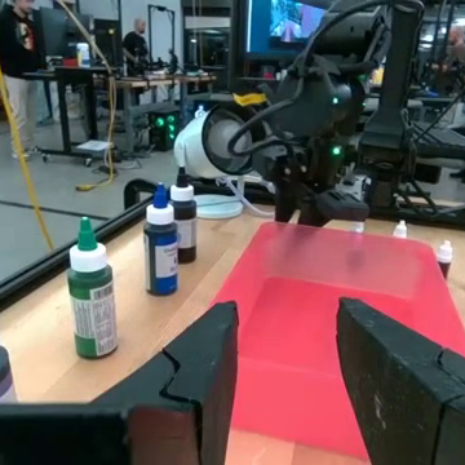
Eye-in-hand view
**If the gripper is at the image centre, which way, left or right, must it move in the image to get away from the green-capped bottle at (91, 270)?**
right

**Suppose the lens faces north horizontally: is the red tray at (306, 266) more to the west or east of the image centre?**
east

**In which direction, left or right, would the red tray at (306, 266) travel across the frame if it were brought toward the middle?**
left

